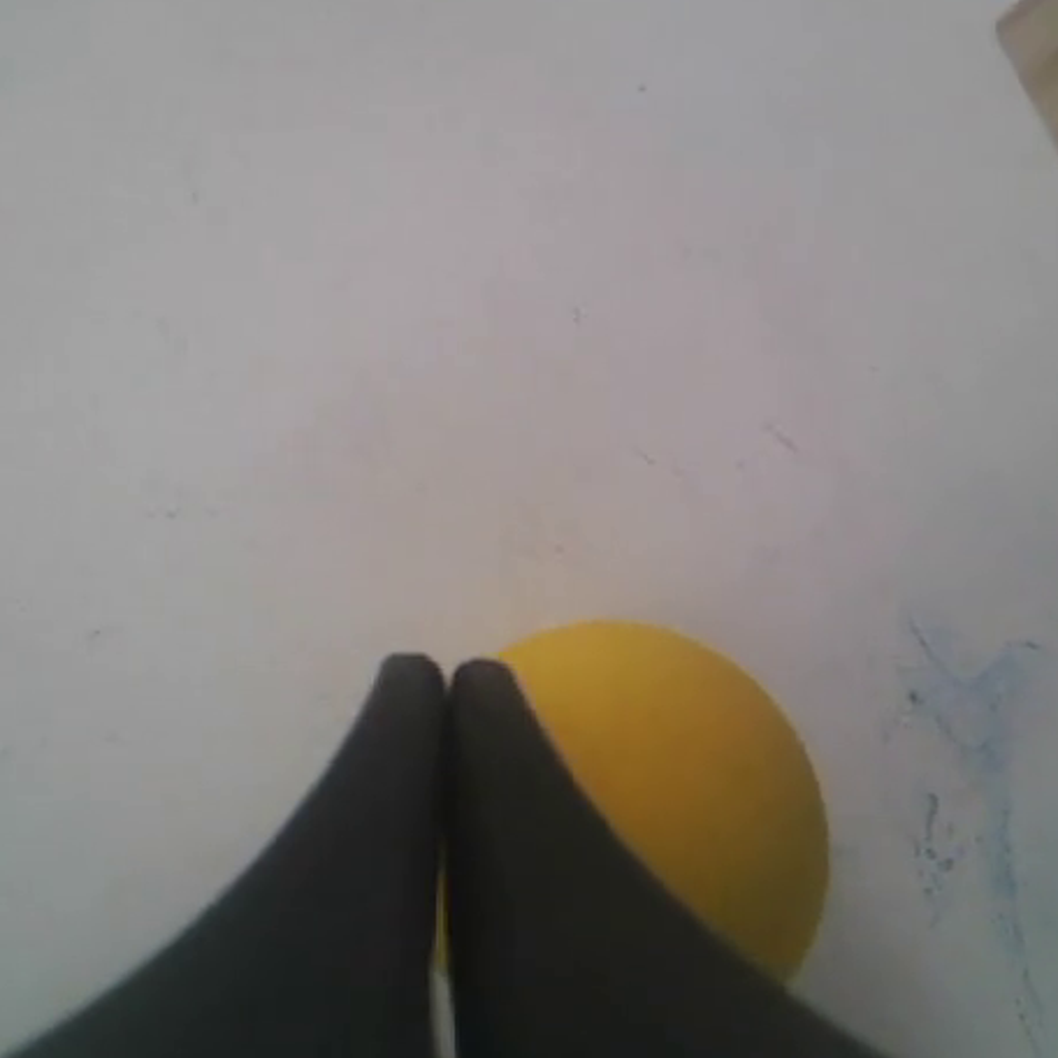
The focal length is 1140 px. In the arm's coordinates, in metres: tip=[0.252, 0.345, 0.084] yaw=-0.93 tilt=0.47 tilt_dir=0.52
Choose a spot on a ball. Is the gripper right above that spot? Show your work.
Ball: at (706, 785)
Where the gripper would land: (419, 726)
Error right in the image ≈ 0.034 m
Error up in the image ≈ -0.002 m
Image right, in the arm's axes = (cos(yaw), sin(yaw)) = (cos(-0.93), sin(-0.93)) = (0.598, -0.802)
Image up, in the arm's axes = (-sin(yaw), cos(yaw)) = (0.802, 0.598)
Move = error right × image right + error up × image up = 0.034 × (0.598, -0.802) + (-0.002) × (0.802, 0.598) = (0.019, -0.028) m
Goal = tip + move = (0.252, 0.345) + (0.019, -0.028) = (0.271, 0.317) m
Length of the move = √(0.019² + (-0.028)²) = 0.034 m
Lined up (within 0.02 m)? 0.034 ≥ 0.02, so no
